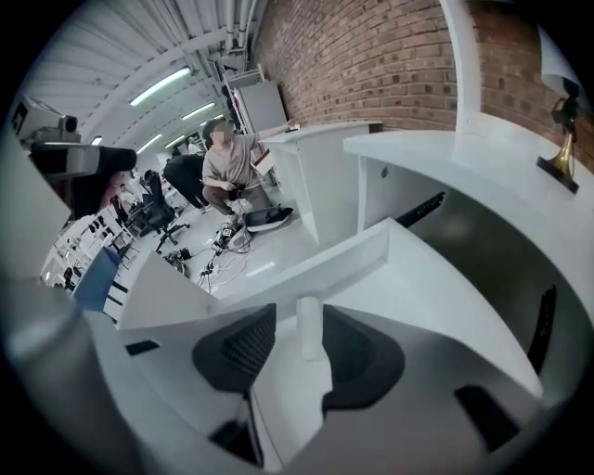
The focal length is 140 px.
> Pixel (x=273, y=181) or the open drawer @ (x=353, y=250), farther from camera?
pixel (x=273, y=181)
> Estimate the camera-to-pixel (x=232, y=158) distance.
123 cm
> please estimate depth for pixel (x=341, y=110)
83 cm
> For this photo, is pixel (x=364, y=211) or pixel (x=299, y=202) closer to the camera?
pixel (x=364, y=211)
